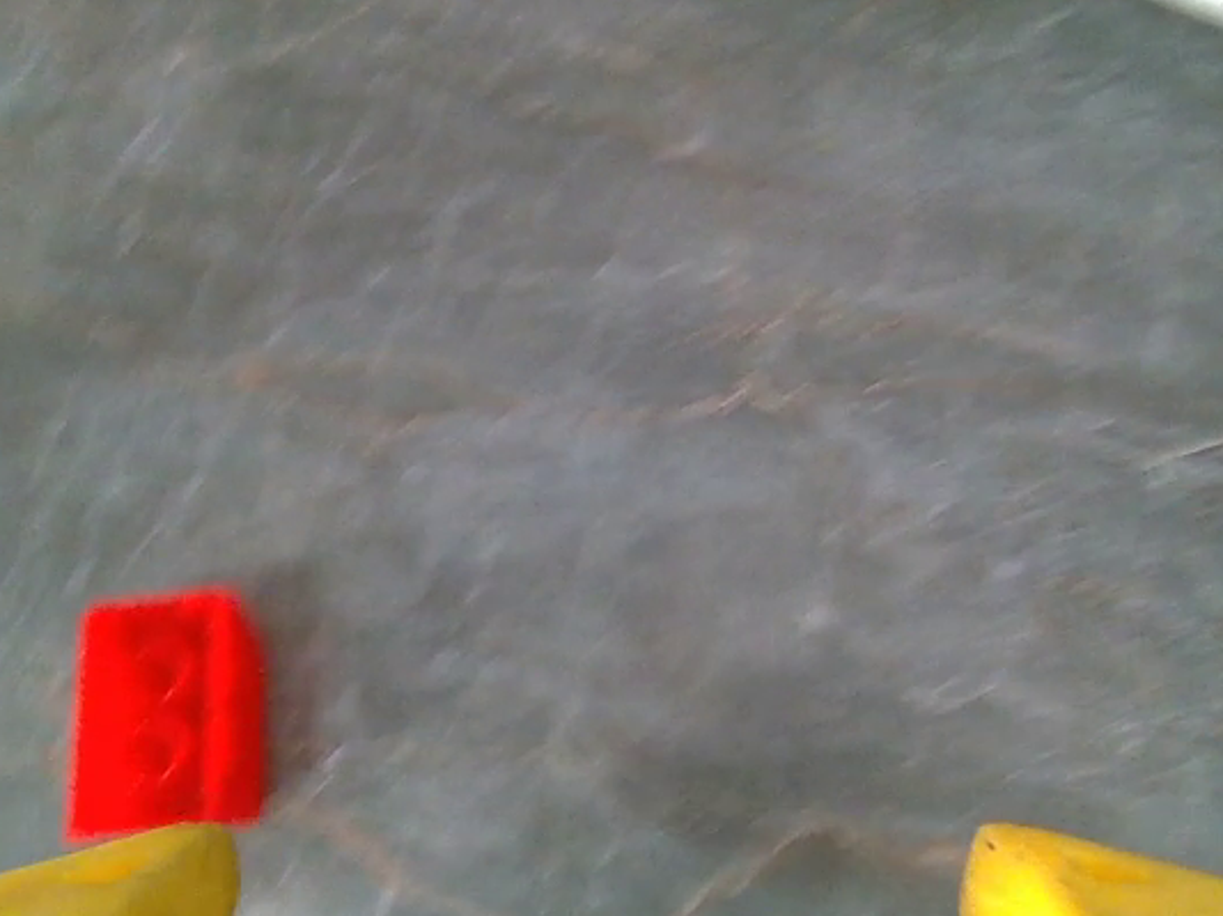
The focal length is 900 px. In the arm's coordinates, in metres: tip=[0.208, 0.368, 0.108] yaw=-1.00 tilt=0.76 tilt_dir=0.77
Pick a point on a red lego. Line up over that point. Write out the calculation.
Red lego: pixel (168, 705)
Where the gripper would land: (685, 834)
Error right in the picture ≈ -0.103 m
Error up in the picture ≈ 0.025 m
Picture right, in the arm's axes = (cos(yaw), sin(yaw)) = (cos(-1.00), sin(-1.00)) = (0.540, -0.841)
Picture up, in the arm's axes = (-sin(yaw), cos(yaw)) = (0.841, 0.540)
Move = error right · picture right + error up · picture up = -0.103 · (0.540, -0.841) + 0.025 · (0.841, 0.540) = (-0.035, 0.100) m
Goal = tip + move = (0.208, 0.368) + (-0.035, 0.100) = (0.173, 0.468) m
Distance to move = √((-0.035)² + 0.100²) = 0.106 m
Lined up before moving (within 0.02 m)? 0.106 ≥ 0.02, so no
